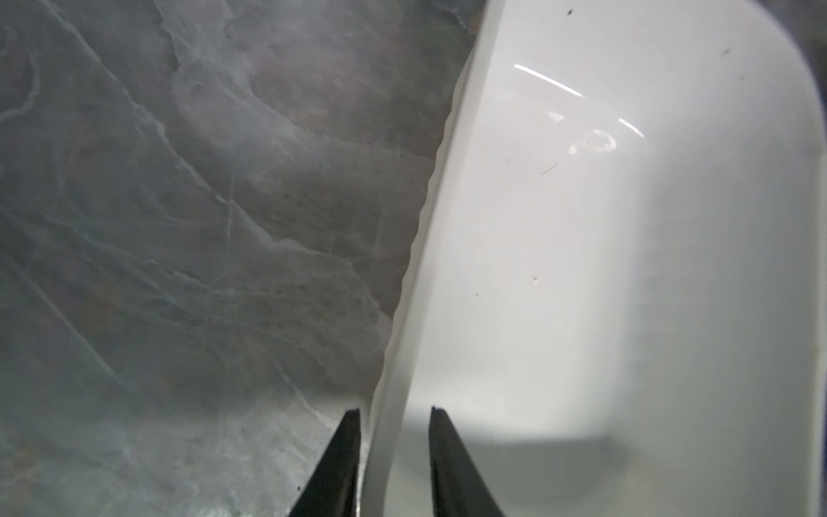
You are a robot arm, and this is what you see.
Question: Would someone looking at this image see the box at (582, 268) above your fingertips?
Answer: yes

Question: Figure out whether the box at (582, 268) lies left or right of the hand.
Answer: right

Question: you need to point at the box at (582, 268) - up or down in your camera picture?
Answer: up

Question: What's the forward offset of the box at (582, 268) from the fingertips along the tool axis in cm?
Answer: 7.8 centimetres

